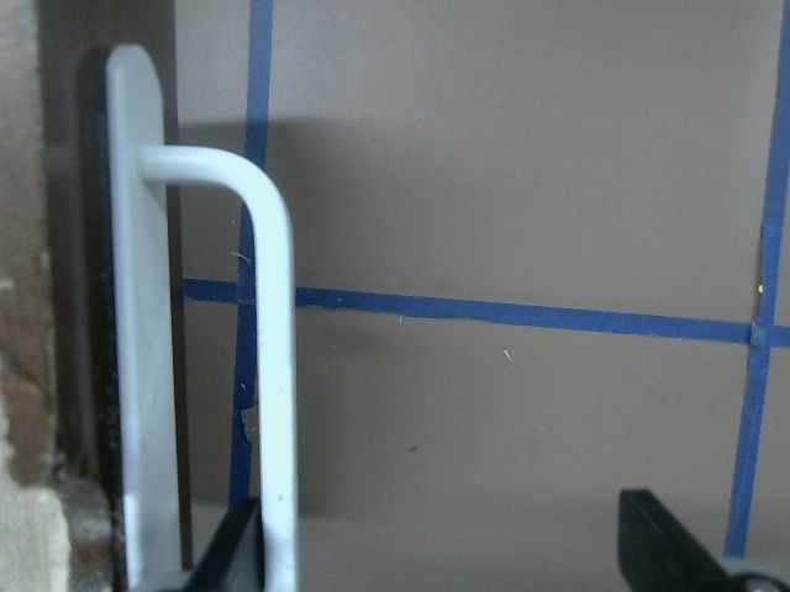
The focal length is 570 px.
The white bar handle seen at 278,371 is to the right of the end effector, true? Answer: no
